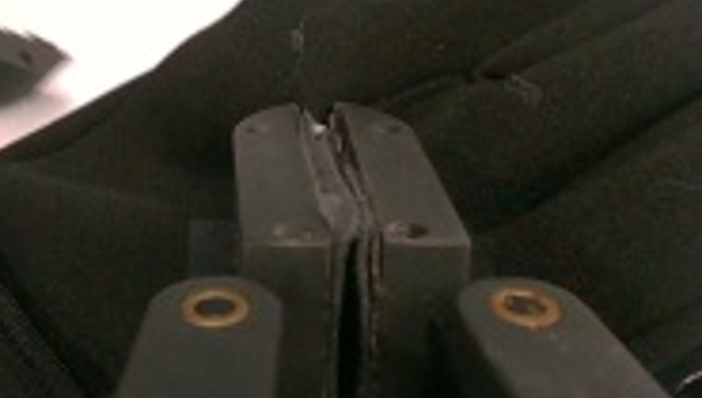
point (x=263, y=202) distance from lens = 85 mm.
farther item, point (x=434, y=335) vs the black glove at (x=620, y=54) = The black glove at (x=620, y=54).
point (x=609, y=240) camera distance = 143 mm.
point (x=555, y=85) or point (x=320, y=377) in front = Point (x=320, y=377).
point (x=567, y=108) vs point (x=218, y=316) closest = Point (x=218, y=316).
